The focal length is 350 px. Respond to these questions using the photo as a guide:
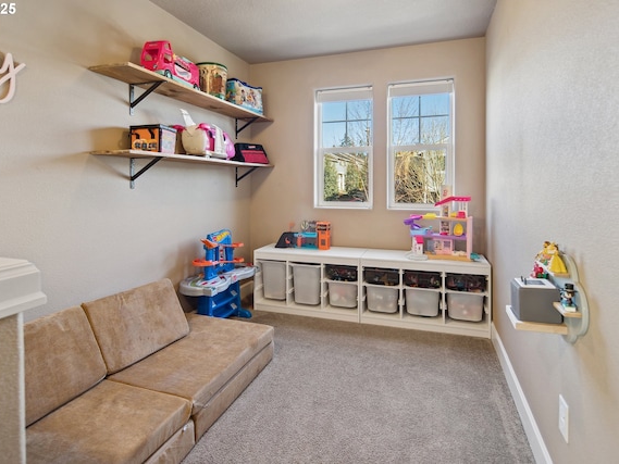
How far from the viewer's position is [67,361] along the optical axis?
5.62 feet

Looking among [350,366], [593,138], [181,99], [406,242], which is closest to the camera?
[593,138]

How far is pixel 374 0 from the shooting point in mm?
2663

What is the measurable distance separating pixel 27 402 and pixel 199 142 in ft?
6.19

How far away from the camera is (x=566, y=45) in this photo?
4.28 feet

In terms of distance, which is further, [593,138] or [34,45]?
[34,45]

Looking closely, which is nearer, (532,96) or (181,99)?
(532,96)

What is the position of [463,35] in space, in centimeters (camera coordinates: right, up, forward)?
(144, 183, 323)

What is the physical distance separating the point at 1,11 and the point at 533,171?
274cm

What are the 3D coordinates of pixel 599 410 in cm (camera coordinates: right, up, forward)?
(88, -54, 105)

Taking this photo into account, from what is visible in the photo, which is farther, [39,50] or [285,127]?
[285,127]

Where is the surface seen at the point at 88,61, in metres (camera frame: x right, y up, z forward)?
(-1.37, 1.06, 2.19)

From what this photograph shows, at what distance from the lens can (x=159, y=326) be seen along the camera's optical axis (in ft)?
7.38

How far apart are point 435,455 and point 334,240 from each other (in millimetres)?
2443

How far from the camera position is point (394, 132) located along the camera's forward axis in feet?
12.0

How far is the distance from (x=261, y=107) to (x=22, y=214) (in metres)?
2.46

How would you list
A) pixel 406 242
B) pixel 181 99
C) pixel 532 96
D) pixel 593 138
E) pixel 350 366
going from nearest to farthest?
pixel 593 138 → pixel 532 96 → pixel 350 366 → pixel 181 99 → pixel 406 242

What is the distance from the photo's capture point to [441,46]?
3387mm

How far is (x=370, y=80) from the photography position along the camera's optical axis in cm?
362

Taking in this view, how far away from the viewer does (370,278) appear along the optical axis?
335 cm

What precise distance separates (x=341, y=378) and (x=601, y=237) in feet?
5.75

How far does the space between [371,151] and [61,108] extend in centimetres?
268

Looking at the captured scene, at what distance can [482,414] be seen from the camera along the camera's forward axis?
6.39ft
